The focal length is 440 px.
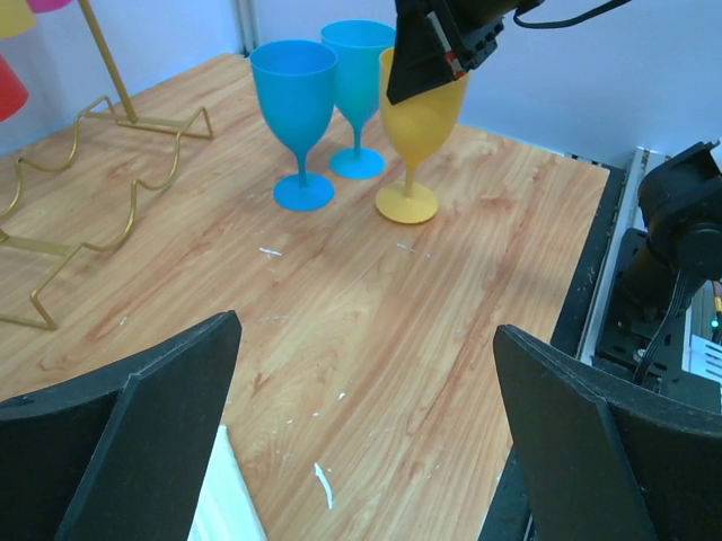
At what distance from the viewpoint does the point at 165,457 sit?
98 mm

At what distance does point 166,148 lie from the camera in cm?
60.4

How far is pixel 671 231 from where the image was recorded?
1.169 ft

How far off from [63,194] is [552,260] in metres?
0.579

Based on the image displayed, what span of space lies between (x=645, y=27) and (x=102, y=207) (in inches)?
27.99

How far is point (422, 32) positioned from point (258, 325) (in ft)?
0.932

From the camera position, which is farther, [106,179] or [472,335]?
[106,179]

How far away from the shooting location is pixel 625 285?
1.447ft

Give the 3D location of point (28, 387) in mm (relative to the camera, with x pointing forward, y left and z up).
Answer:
(359, 280, -93)

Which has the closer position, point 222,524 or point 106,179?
point 222,524

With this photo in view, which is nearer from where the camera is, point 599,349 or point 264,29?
point 599,349

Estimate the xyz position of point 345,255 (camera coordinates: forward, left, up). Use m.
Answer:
(0.478, 0.024, 0.021)

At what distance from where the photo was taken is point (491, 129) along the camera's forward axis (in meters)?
0.741

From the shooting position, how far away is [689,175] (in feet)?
1.169

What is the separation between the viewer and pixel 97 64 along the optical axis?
25.31 inches

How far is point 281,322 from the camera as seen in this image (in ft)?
1.357

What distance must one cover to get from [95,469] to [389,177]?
53.5cm

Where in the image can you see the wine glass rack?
(104,56)
